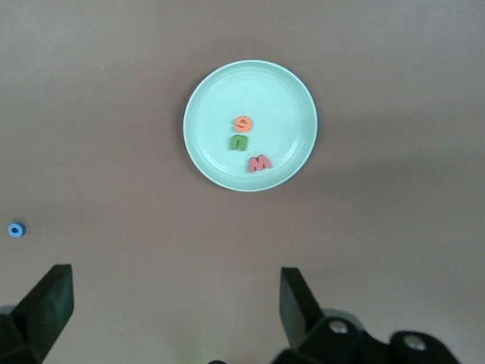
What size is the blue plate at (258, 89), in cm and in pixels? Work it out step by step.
Physical size ≈ 19.7 cm
Edges: (183, 125), (316, 125)
Size in pixels = 316 - 183 = 133 px
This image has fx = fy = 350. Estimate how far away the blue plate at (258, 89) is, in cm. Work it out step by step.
Depth = focal length × physical size / size in pixels = 350 × 19.7 / 133 = 51.8 cm
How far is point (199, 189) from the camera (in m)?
0.572
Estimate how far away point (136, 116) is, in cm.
54.6
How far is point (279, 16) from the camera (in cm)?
50.9
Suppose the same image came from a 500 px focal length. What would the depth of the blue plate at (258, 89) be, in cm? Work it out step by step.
Depth = focal length × physical size / size in pixels = 500 × 19.7 / 133 = 74.1 cm
